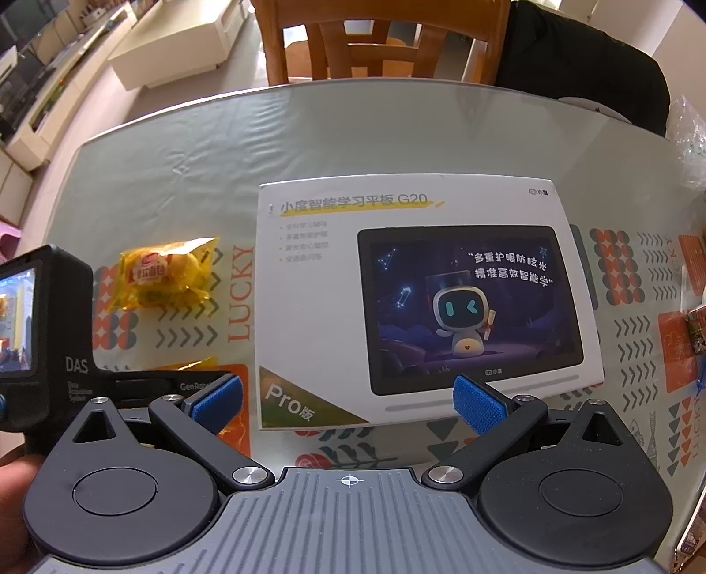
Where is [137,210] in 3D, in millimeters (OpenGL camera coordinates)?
(-244, 105, -314)

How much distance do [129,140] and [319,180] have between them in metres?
0.340

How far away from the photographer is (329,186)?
23.2cm

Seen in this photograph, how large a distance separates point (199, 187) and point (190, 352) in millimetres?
178

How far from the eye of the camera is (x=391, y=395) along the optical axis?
0.627 ft

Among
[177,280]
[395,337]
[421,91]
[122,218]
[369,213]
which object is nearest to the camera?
[395,337]

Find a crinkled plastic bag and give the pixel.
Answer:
[688,146]

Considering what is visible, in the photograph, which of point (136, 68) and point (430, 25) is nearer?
point (430, 25)

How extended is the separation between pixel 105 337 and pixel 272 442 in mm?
206

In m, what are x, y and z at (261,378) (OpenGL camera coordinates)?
(-0.053, -0.046, -0.194)

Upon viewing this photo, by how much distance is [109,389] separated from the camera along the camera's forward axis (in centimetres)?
13.1

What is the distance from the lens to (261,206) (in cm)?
22.8

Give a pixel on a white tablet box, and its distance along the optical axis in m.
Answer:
(423, 300), 0.207 m

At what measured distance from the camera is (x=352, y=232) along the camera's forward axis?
8.71 inches

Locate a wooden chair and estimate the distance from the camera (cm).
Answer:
[379,39], 57.7 cm

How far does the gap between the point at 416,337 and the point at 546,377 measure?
9.8 centimetres

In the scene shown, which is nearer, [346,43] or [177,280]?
[177,280]

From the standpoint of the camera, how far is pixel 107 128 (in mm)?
1366

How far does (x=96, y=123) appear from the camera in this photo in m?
1.392

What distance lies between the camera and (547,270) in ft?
0.700
